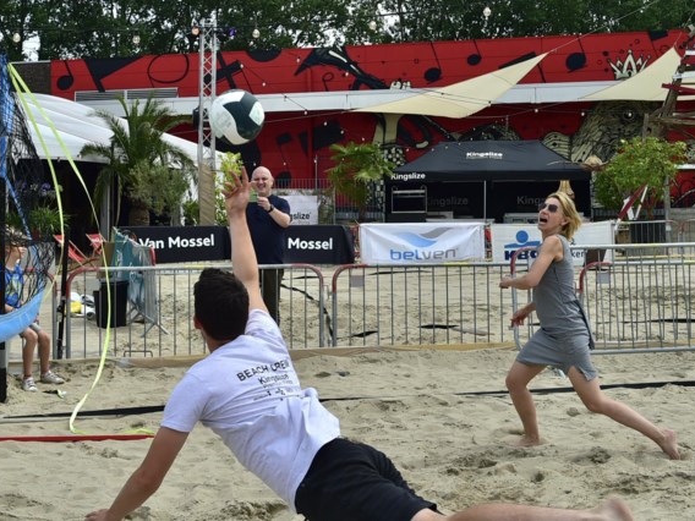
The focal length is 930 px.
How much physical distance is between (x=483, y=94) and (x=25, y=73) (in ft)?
57.9

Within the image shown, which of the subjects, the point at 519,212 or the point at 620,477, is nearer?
the point at 620,477

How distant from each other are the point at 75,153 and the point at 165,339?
1449cm

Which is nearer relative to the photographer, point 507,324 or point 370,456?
point 370,456

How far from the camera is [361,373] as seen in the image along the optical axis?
28.9 ft

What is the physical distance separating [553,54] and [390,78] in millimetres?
6028

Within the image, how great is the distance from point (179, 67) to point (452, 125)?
1057 centimetres

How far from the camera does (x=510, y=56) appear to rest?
34.4 meters

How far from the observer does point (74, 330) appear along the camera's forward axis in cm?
1122

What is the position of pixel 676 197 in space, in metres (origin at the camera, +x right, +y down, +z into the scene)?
(11.98, -2.30, 33.80)

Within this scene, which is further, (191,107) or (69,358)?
(191,107)

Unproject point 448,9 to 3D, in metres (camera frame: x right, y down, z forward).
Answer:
(5.60, -13.94, 51.53)

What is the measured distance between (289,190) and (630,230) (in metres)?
12.5

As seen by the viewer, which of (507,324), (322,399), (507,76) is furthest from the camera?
(507,76)

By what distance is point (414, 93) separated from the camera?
33.0 meters

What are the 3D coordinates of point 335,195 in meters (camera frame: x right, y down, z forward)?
(-0.40, -2.26, 32.16)

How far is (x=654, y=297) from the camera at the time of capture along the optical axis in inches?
526

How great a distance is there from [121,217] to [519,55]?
1567cm

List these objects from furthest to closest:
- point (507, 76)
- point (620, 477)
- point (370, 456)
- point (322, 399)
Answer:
1. point (507, 76)
2. point (322, 399)
3. point (620, 477)
4. point (370, 456)

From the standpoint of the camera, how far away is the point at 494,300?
44.0ft

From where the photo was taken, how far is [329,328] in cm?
997

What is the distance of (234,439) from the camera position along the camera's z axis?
126 inches

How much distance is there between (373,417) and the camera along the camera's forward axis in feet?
23.2
